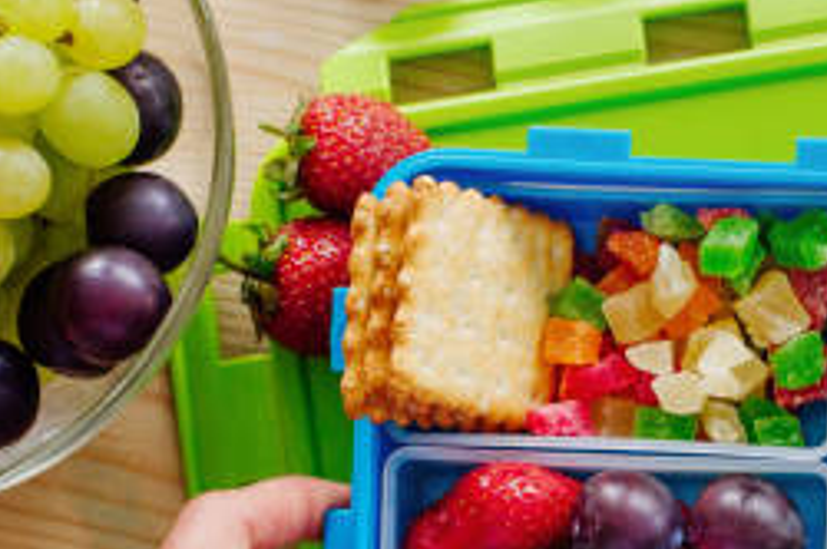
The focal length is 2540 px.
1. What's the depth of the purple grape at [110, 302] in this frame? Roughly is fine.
Approx. 54 cm
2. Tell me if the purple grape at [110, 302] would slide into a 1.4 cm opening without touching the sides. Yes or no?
No
